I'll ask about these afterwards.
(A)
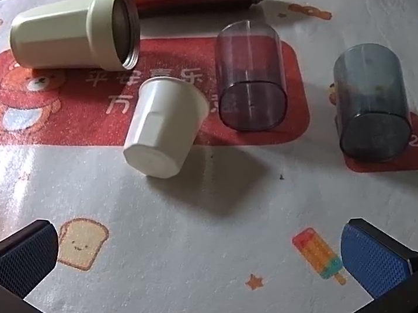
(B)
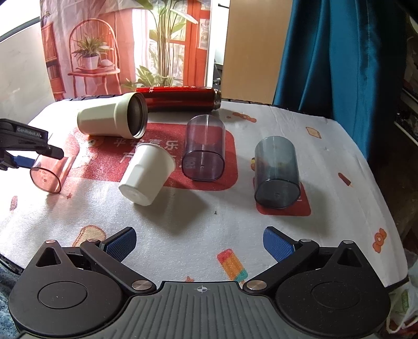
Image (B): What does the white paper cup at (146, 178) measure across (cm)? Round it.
~5 cm.

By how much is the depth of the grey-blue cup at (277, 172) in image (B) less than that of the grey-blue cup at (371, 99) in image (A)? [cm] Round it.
10 cm.

